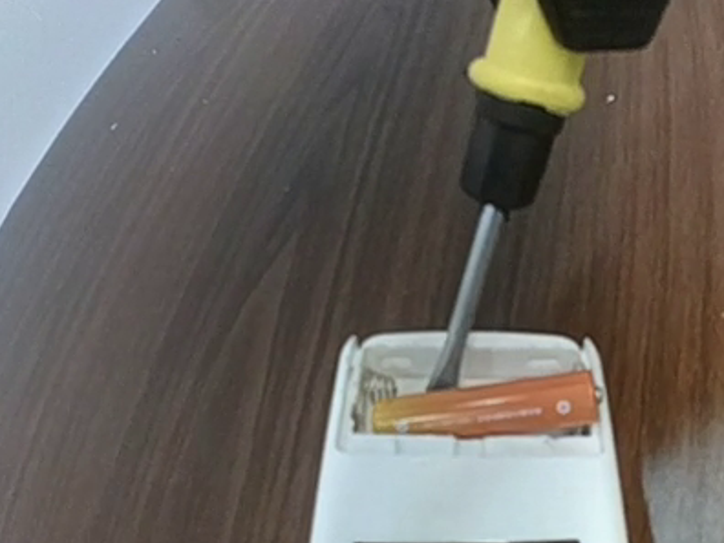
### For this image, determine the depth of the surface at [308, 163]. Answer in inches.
10.1 in

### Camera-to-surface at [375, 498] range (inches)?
3.8 in

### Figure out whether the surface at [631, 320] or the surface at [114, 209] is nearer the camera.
the surface at [631, 320]

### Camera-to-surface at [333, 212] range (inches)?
8.9 in

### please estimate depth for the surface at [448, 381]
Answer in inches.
4.7 in

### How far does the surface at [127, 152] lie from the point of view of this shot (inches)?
15.9 in

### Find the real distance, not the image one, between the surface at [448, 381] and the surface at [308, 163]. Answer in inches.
6.2 in

